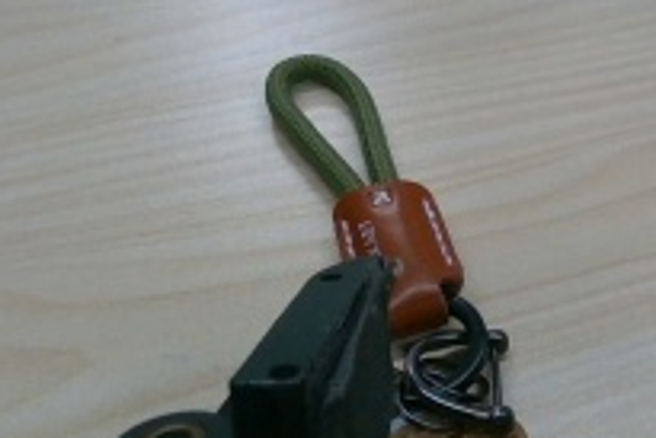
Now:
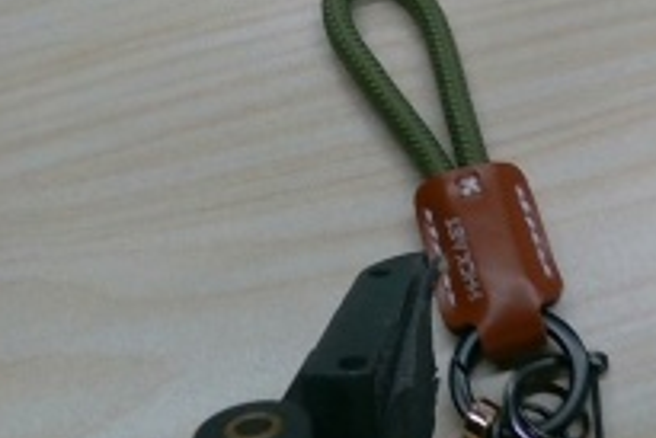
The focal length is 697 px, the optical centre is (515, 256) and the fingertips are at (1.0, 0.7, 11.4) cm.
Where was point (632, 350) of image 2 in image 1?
[531, 336]
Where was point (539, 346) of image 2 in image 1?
[441, 324]
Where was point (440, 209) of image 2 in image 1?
[353, 217]
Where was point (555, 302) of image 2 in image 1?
[457, 286]
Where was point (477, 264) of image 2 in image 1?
[386, 256]
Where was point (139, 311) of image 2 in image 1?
[65, 313]
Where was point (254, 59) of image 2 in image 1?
[204, 128]
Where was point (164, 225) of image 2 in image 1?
[102, 245]
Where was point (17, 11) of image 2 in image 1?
[1, 97]
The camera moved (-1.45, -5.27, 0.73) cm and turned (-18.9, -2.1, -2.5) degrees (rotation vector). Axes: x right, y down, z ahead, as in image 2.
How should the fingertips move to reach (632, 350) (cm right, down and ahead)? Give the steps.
Match in image 1: (531, 336)
Lens distortion: small
Corrected for the turn = (531, 336) rotated by (18.9, 2.1, 2.5) degrees = (559, 105)
Shift in y = 105 - 350 = -245 px
Pixels from centre = 105 - 256 = -151 px
Depth = (focal length × move down - pixels from centre × move ahead) / shift = (697 × (-5.27) - (-151) × 0.73) / (-245) = (-3673.19 - (-110.23)) / (-245) = -3562.96 / (-245) = 14.5 cm
Right of the camera = (x - centre x) × depth / focal length = (632 - 515) × 14.5 / 697 = 2.4 cm
Down from the camera = (y - centre y) × depth / focal length = (350 - 256) × 14.5 / 697 = 2.0 cm
From the fingertips = (right, down, depth) - fingertips = (2.4, 2.0, 14.5) - (1.0, 0.7, 11.4) = (1.4, 1.3, 3.1) cm
Would the fingertips close on that exact spot? no
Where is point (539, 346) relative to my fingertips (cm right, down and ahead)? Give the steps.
Match in image 1: (441, 324)
Lens distortion: small
Corrected for the turn = (441, 324) rotated by (18.9, 2.1, 2.5) degrees = (468, 88)
Shift in y = 88 - 346 = -258 px
Pixels from centre = 88 - 256 = -168 px
Depth = (focal length × move down - pixels from centre × move ahead) / shift = (697 × (-5.27) - (-168) × 0.73) / (-258) = (-3673.19 - (-122.64)) / (-258) = -3550.55 / (-258) = 13.8 cm
Right of the camera = (x - centre x) × depth / focal length = (539 - 515) × 13.8 / 697 = 0.5 cm
Down from the camera = (y - centre y) × depth / focal length = (346 - 256) × 13.8 / 697 = 1.8 cm
From the fingertips = (right, down, depth) - fingertips = (0.5, 1.8, 13.8) - (1.0, 0.7, 11.4) = (-0.5, 1.1, 2.4) cm
Would the fingertips close on that exact spot? no
